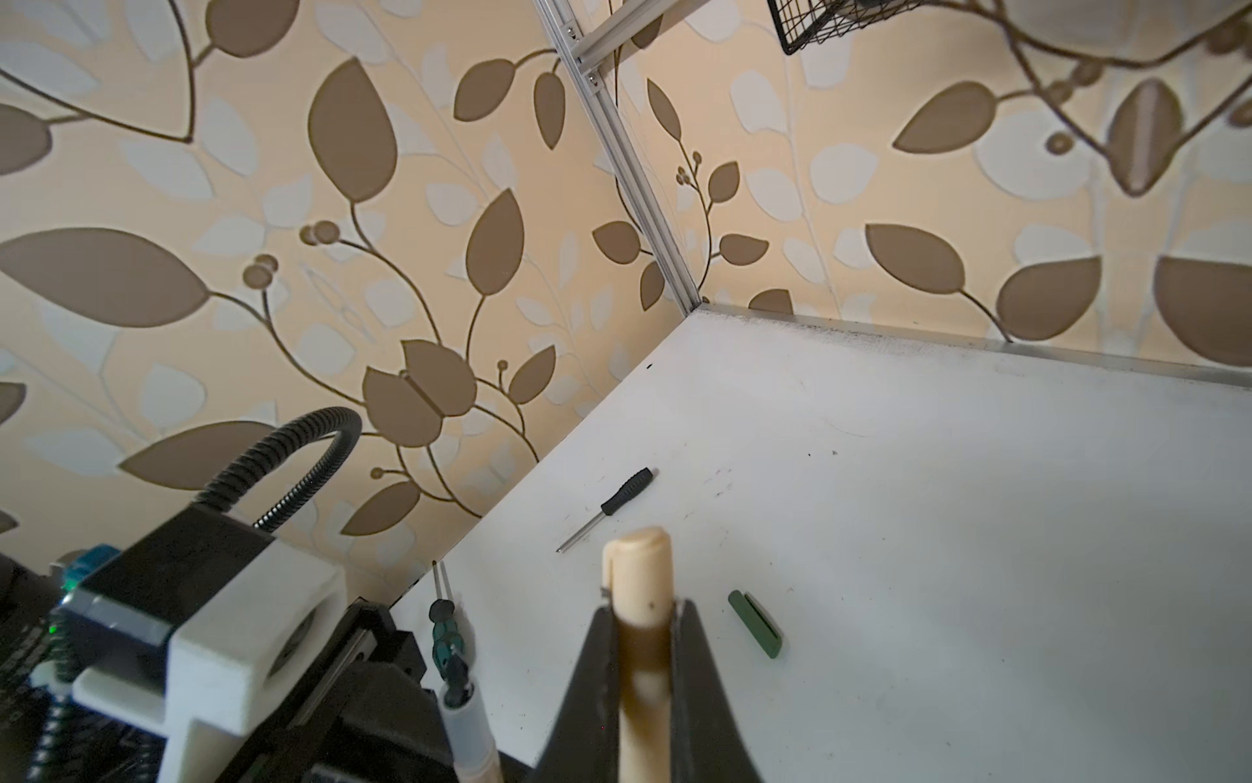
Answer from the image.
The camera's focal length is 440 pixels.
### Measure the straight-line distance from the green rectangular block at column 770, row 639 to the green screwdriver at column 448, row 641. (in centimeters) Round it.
roughly 35 cm

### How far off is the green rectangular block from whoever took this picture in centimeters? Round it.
Around 35 cm.

